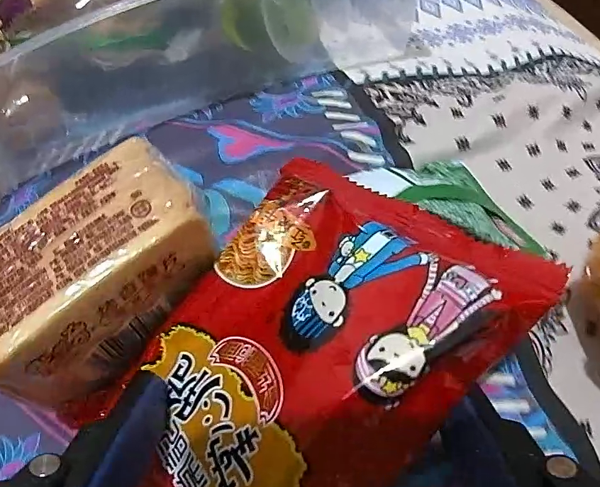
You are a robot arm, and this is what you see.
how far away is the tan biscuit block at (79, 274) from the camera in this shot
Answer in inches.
3.5
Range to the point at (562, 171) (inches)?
6.6
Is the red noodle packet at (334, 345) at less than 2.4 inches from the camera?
no
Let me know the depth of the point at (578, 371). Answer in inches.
4.5
